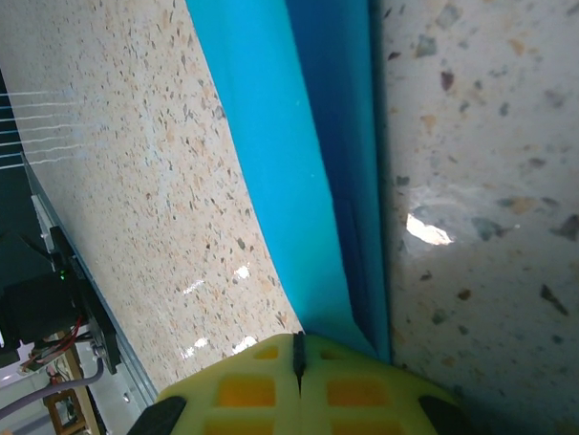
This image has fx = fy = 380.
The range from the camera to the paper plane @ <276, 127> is 72mm.
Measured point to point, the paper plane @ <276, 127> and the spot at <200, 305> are 99mm apart.
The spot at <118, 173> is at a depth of 190mm.
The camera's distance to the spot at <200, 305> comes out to 150mm.
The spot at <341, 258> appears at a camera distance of 71mm.
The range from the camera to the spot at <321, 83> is 61mm.
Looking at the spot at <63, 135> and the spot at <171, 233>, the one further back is the spot at <63, 135>.
